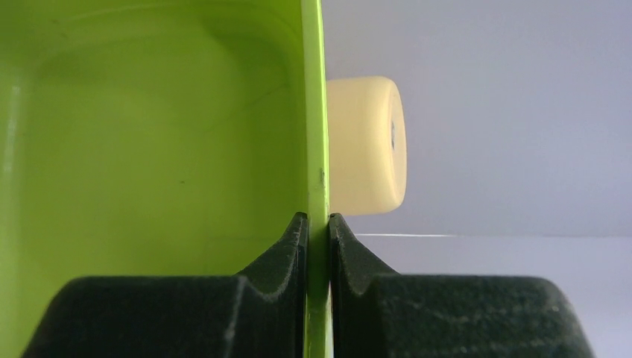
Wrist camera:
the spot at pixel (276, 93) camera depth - 21 centimetres.
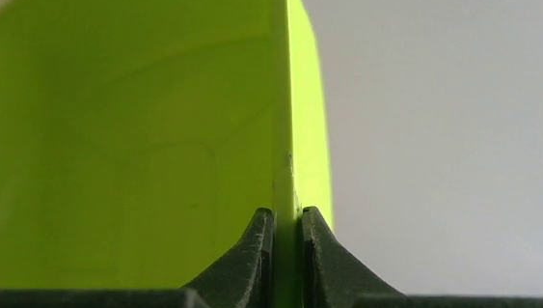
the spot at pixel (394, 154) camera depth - 72 centimetres.
